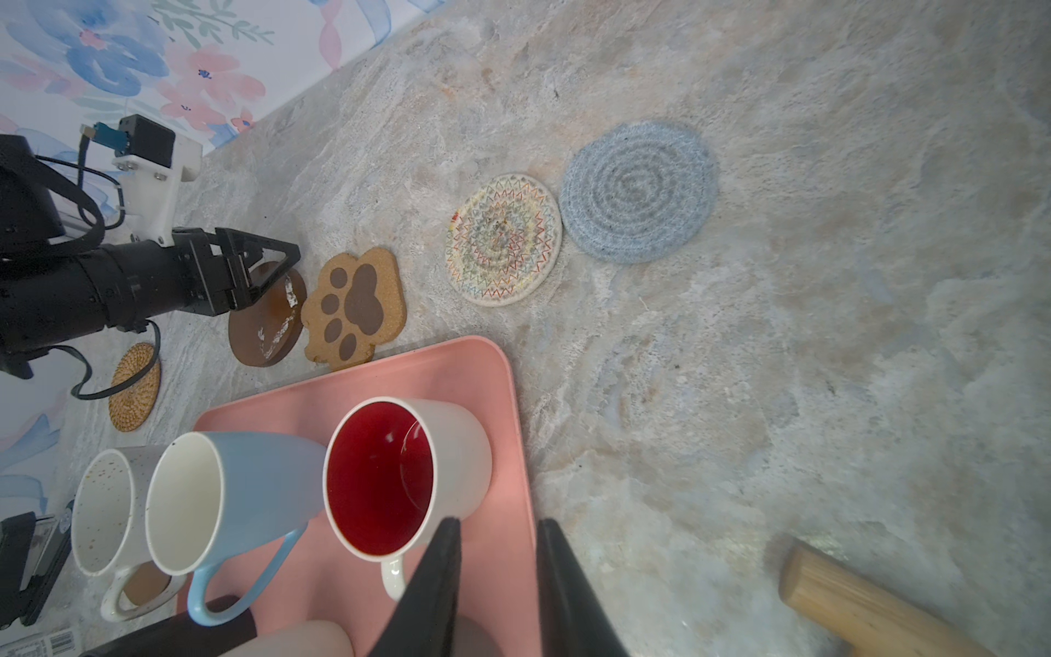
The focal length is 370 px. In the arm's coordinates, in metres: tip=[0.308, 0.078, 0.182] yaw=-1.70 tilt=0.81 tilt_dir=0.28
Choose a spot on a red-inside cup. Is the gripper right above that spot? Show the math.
Red-inside cup: at (392, 472)
Where the gripper would land: (602, 476)
Gap right in the image ≈ -0.155 m
Gap up in the image ≈ -0.001 m
Image right, in the arm's axes = (cos(yaw), sin(yaw)) = (cos(-1.70), sin(-1.70)) = (-0.129, -0.992)
Image up, in the arm's axes = (-sin(yaw), cos(yaw)) = (0.992, -0.129)
Move = gap right * image right + gap up * image up = -0.155 * (-0.129, -0.992) + (-0.001) * (0.992, -0.129) = (0.019, 0.154) m
Target = tip + move = (0.308, 0.078) + (0.019, 0.154) = (0.327, 0.232) m
Distance to move = sqrt(0.019^2 + 0.154^2) = 0.155 m
Lined up (within 0.02 m)? 0.155 >= 0.02, so no
